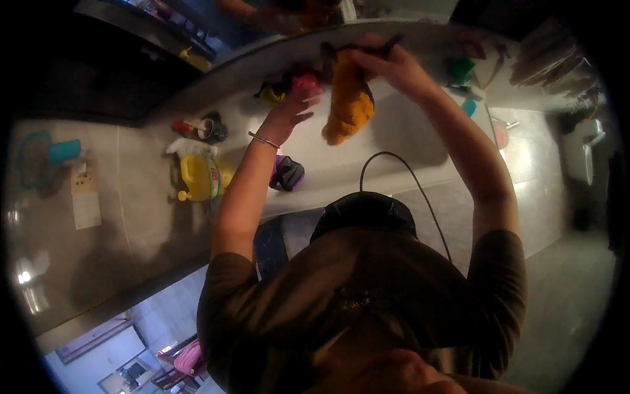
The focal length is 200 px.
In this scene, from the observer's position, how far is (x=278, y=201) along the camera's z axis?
2.278ft

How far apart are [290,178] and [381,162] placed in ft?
1.074

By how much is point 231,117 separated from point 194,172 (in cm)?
29.7

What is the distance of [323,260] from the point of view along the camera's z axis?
27.7 cm

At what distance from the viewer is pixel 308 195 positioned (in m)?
0.685

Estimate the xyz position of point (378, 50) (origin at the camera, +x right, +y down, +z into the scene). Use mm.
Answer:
(82, -193, 192)

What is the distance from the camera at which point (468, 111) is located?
19.64 inches

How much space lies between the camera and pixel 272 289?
0.235 meters

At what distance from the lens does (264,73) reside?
1.809ft

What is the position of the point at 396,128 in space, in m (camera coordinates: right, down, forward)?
(0.312, -0.283, 0.681)

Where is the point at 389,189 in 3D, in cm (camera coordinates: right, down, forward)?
(23.9, -4.6, 61.2)

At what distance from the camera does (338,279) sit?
250 millimetres

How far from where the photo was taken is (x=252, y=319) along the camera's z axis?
0.629ft

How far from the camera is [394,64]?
19.7 centimetres

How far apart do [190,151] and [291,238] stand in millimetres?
1035
